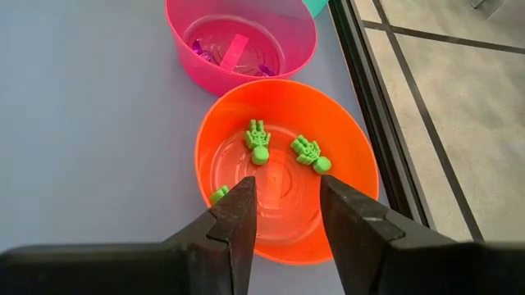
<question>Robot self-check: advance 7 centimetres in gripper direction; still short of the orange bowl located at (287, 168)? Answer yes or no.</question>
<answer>yes</answer>
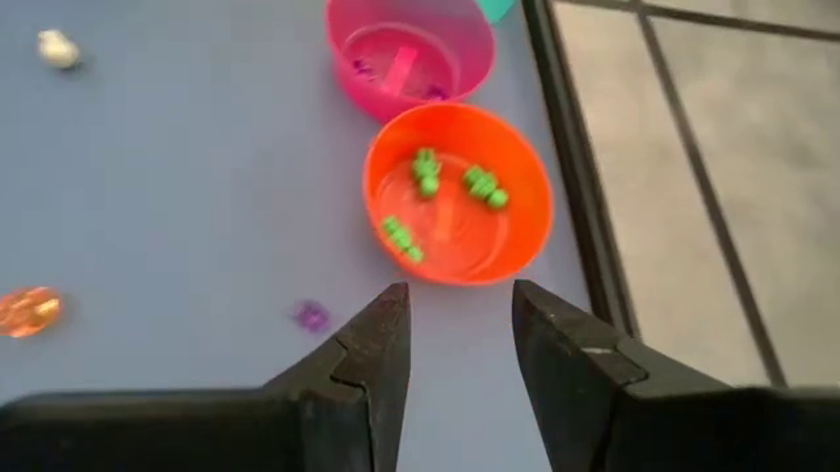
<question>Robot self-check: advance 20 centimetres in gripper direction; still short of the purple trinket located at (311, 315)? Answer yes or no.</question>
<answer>no</answer>
